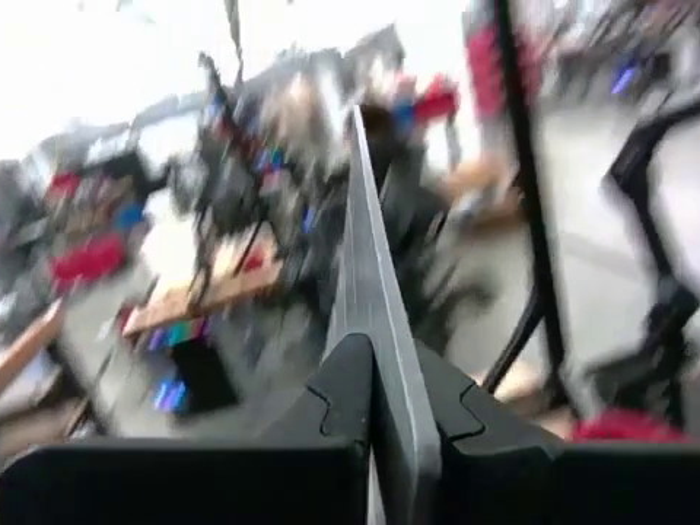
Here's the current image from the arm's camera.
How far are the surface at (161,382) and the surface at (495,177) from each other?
2.78 m

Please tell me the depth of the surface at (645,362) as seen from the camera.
0.92 m

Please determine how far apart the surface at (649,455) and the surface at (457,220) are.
3.80 m

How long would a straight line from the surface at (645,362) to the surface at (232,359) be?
1.91 m

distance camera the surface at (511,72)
0.67 m

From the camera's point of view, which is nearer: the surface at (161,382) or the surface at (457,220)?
the surface at (161,382)

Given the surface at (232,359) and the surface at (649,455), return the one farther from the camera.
the surface at (232,359)

